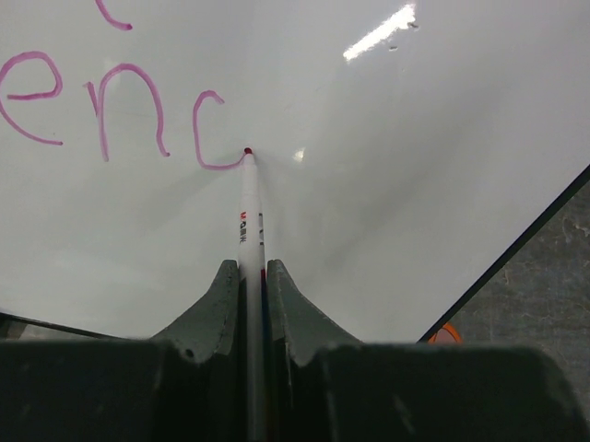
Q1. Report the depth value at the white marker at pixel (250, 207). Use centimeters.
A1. 16.1 cm.

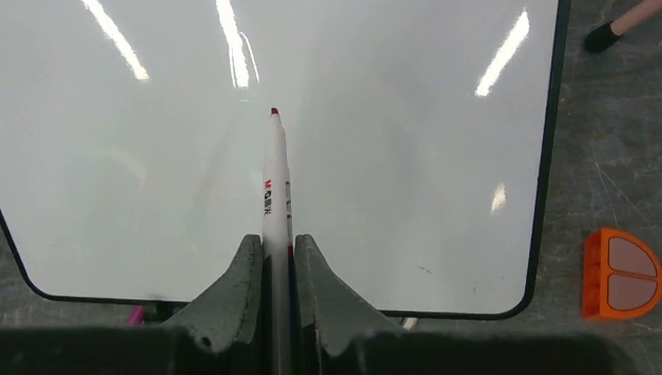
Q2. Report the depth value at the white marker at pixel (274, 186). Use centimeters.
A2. 15.7 cm.

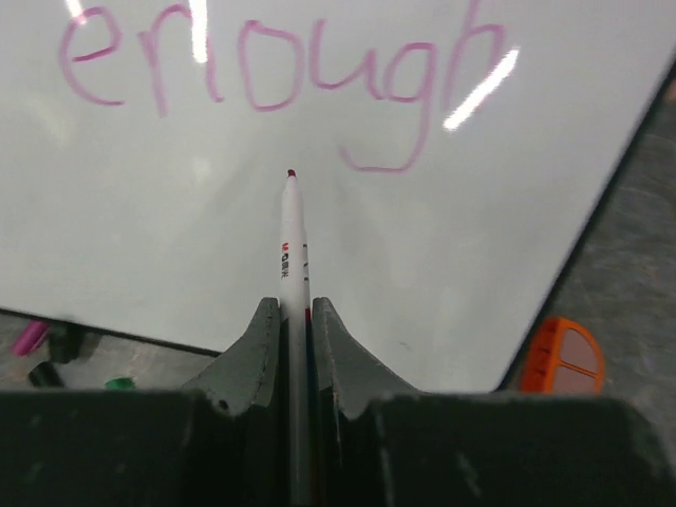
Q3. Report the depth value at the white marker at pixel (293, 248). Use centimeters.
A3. 15.2 cm.

